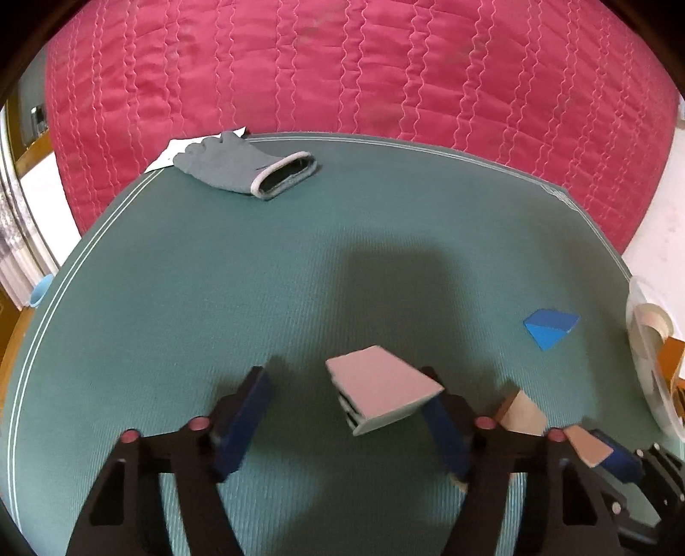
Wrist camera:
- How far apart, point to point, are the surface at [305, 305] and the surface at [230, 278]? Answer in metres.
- Roughly 0.055 metres.
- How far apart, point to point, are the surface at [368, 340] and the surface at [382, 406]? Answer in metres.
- Roughly 0.060 metres.
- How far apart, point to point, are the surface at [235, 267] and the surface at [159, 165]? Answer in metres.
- Roughly 0.282 metres.
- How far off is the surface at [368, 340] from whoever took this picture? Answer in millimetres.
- The camera is 142 millimetres from the surface at [368, 340].
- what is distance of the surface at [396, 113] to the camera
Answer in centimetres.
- Its depth is about 33.9 centimetres.
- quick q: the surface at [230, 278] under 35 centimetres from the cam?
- yes
